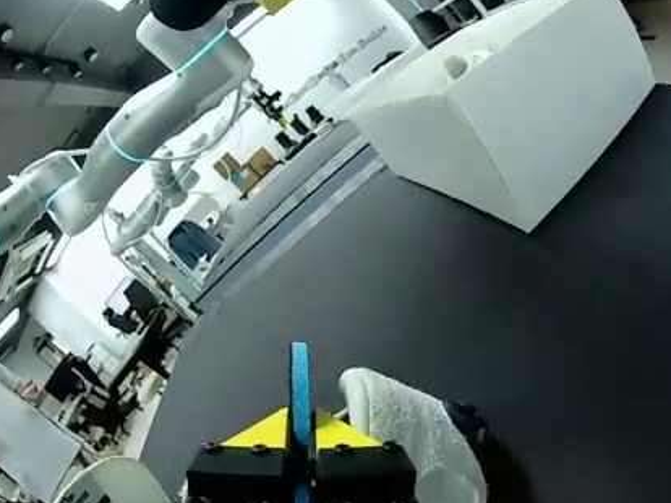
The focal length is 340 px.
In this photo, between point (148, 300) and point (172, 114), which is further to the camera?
point (148, 300)

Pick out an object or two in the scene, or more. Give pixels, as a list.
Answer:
- blue insole [300,375]

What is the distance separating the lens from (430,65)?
54.2 cm

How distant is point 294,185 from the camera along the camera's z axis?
136.8 centimetres

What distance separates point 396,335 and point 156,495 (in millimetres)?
229

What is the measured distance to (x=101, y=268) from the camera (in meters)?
4.363

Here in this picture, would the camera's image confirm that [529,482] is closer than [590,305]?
Yes

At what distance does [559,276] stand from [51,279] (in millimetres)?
6289

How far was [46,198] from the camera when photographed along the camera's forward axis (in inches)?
18.46

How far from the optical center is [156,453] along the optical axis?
44.0 centimetres

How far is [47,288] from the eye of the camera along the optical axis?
4193 mm

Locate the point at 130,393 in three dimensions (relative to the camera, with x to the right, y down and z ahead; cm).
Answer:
(-281.9, 192.2, 378.7)

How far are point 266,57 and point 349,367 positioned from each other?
4.379 metres

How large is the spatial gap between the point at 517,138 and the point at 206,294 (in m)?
1.112

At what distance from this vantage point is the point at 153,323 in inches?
70.32

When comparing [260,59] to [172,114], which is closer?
[172,114]

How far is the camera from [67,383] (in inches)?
124.46

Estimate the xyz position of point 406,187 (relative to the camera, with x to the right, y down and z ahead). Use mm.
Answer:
(114, -103, 534)
